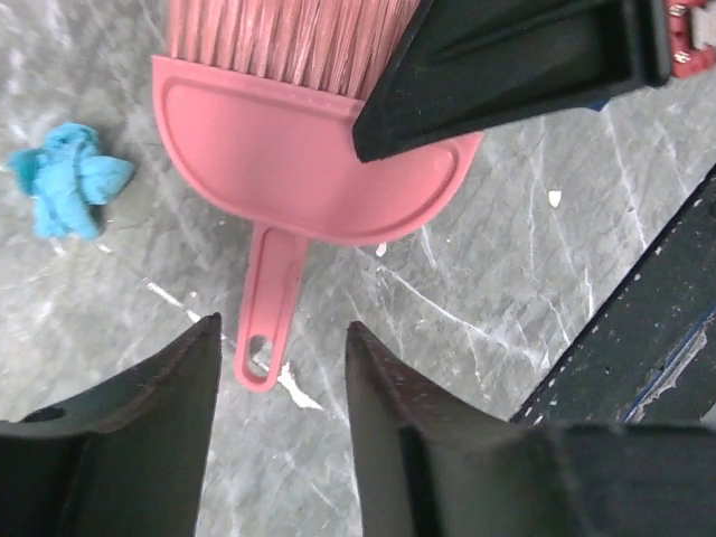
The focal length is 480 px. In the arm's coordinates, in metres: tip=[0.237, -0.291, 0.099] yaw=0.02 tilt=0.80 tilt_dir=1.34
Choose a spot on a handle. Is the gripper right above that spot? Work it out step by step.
Handle: at (269, 297)
Going straight down, the gripper lands at: (256, 297)
Error right in the image: about 0.005 m
Error up in the image: about 0.001 m
Image right, in the arm's axes = (cos(yaw), sin(yaw)) = (cos(0.02), sin(0.02)) = (1.000, 0.020)
Image up, in the arm's axes = (-sin(yaw), cos(yaw)) = (-0.020, 1.000)
Move = error right * image right + error up * image up = 0.005 * (1.000, 0.020) + 0.001 * (-0.020, 1.000) = (0.005, 0.001) m
Target = tip + move = (0.237, -0.291) + (0.005, 0.001) = (0.242, -0.290) m
Length of the move = sqrt(0.005^2 + 0.001^2) = 0.005 m
Lined up (within 0.02 m)? 0.005 < 0.02, so yes
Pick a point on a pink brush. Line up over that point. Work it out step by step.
Pink brush: at (300, 168)
Going straight down, the gripper lands at: (256, 297)
Error right in the image: about 0.012 m
Error up in the image: about 0.052 m
Image right, in the arm's axes = (cos(yaw), sin(yaw)) = (cos(0.02), sin(0.02)) = (1.000, 0.020)
Image up, in the arm's axes = (-sin(yaw), cos(yaw)) = (-0.020, 1.000)
Move = error right * image right + error up * image up = 0.012 * (1.000, 0.020) + 0.052 * (-0.020, 1.000) = (0.011, 0.052) m
Target = tip + move = (0.237, -0.291) + (0.011, 0.052) = (0.248, -0.239) m
Length of the move = sqrt(0.011^2 + 0.052^2) = 0.053 m
Lined up before moving (within 0.02 m)? 0.053 >= 0.02, so no
